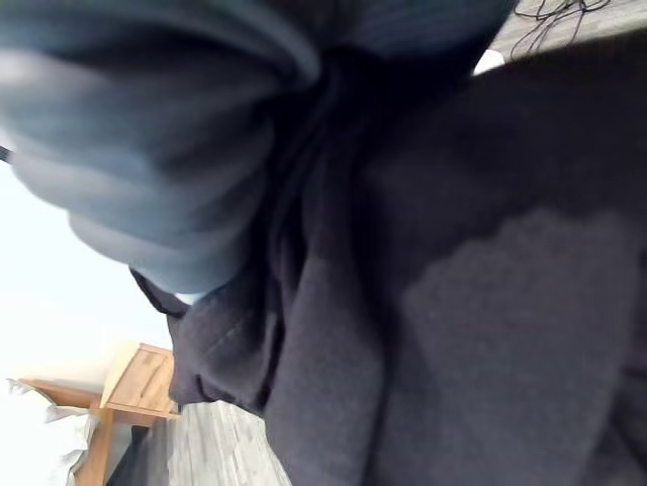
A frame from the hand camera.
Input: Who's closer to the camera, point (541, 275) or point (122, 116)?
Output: Point (122, 116).
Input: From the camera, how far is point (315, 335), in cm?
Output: Approx. 6.4 cm.
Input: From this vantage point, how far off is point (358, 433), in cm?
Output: Approx. 6.2 cm.
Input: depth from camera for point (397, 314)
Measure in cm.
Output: Approx. 6.3 cm.
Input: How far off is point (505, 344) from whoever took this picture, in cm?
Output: Approx. 5.6 cm.
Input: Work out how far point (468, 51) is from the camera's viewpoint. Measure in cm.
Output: Approx. 6.7 cm.
